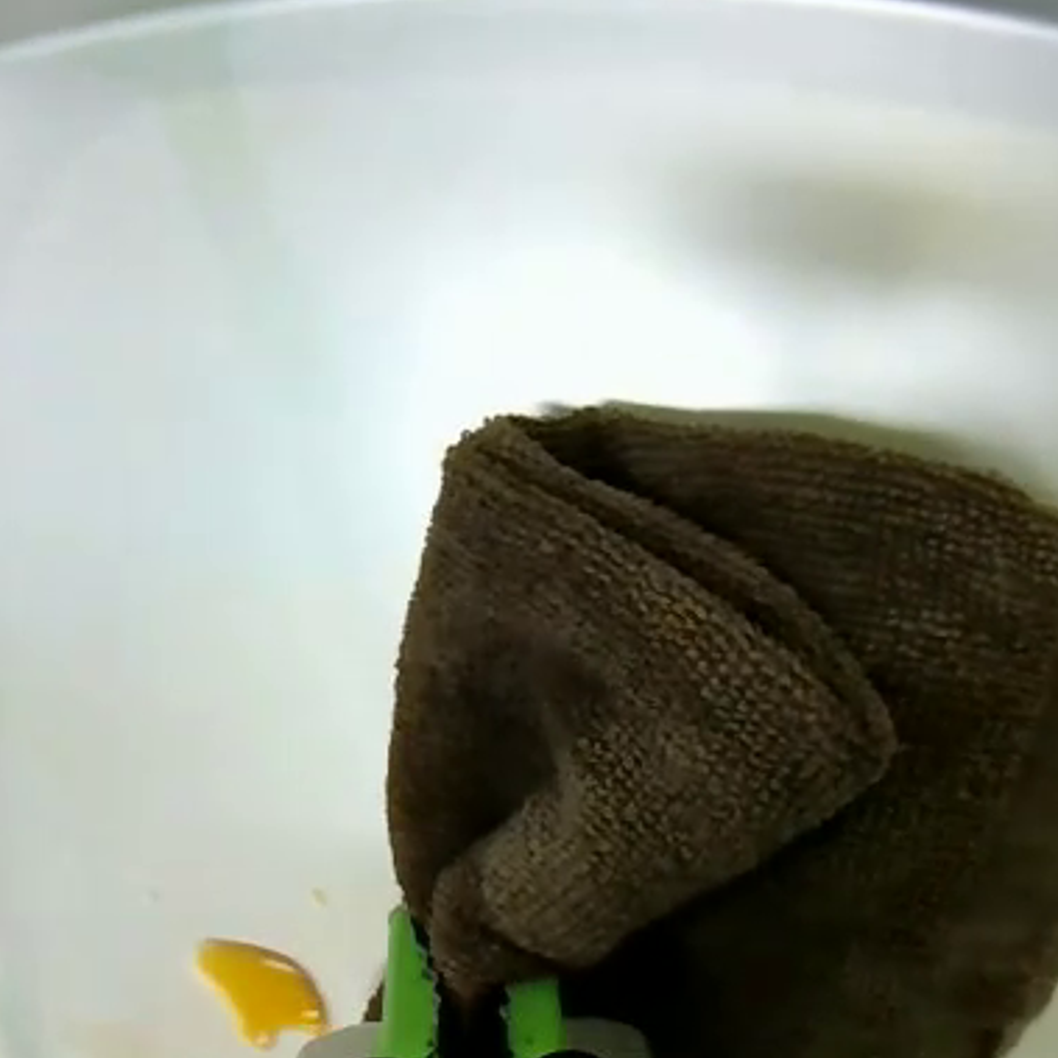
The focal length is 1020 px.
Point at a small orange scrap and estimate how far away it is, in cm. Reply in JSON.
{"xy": [258, 989], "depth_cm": 20.5}
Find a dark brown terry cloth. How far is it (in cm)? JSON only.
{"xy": [769, 729], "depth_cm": 10.5}
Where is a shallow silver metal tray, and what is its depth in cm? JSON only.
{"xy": [96, 395], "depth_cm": 17.9}
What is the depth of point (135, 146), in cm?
15.6
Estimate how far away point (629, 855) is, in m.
0.111
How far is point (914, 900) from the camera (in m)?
0.118
